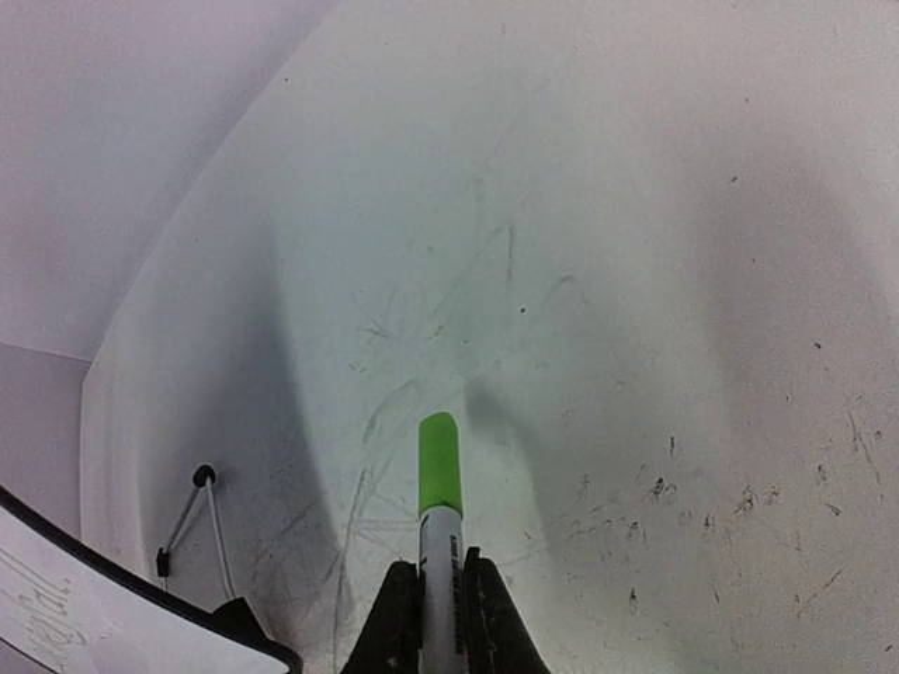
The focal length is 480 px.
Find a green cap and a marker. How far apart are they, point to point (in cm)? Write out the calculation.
Green cap: pixel (438, 431), depth ≈ 14.2 cm
Marker: pixel (441, 551), depth ≈ 9.7 cm
Offset in the image plane ≈ 1.8 cm
Depth offset = 14.2 - 9.7 = 4.5 cm
Straight-line distance = √(offset in the image plane² + depth offset²) = √(1.8² + 4.5²) = 4.8 cm
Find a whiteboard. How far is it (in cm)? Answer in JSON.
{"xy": [82, 617], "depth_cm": 16.2}
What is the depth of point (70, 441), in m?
0.748
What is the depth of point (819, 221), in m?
0.104
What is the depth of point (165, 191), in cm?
52.4
